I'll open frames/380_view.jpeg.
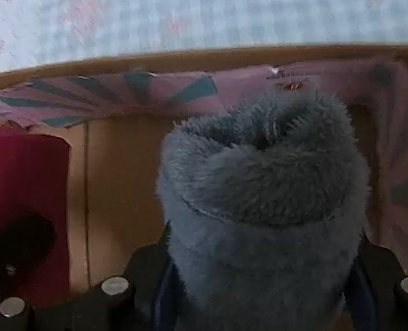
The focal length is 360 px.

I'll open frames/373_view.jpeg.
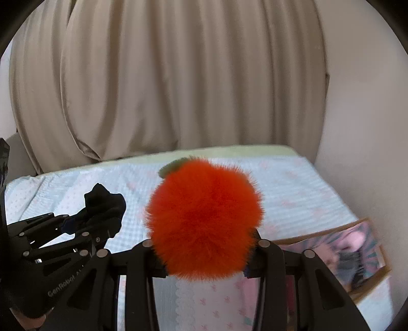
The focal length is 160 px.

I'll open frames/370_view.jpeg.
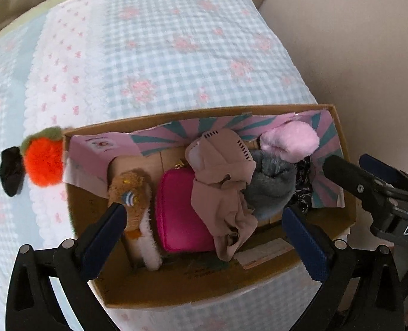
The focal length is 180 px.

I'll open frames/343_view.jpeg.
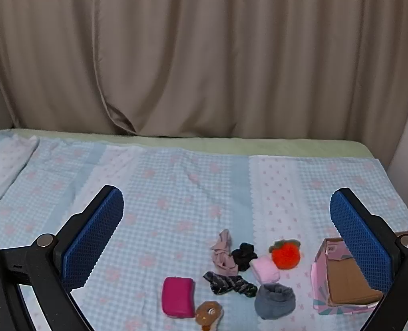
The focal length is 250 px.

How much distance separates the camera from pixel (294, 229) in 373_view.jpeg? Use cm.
~32.8 cm

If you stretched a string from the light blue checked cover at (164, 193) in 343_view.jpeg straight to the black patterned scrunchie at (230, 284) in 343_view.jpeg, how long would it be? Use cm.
~37.0 cm

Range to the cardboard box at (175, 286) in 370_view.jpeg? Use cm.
~15.1 cm

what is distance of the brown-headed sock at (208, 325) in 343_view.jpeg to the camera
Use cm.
~45.3 cm

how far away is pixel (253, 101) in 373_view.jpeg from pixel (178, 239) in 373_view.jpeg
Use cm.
~73.5 cm

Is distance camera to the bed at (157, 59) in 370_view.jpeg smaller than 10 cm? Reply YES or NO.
NO

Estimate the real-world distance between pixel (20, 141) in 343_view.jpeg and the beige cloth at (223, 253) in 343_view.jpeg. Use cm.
~100.6 cm

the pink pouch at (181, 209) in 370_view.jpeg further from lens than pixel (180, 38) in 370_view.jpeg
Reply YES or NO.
NO

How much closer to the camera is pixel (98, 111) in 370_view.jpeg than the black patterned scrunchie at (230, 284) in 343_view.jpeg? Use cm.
29.4 cm

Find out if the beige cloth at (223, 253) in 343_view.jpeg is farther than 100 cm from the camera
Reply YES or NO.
NO

